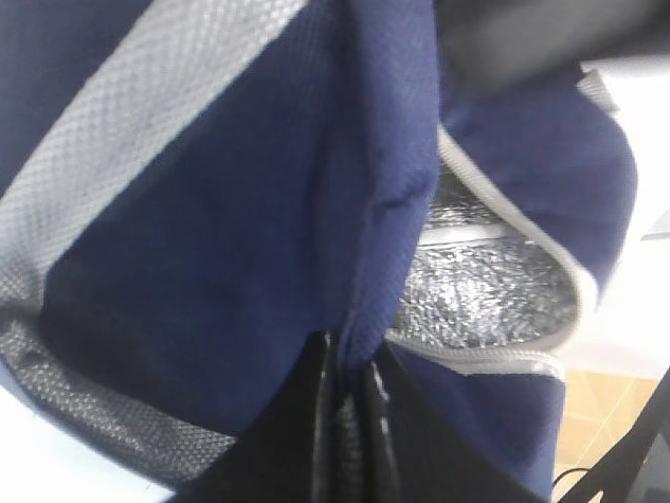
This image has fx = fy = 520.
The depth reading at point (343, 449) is 3.7 inches.
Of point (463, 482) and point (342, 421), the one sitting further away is point (342, 421).
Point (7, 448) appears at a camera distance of 9.2 inches.
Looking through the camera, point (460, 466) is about 2.7 inches away.
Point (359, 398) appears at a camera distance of 3.9 inches.
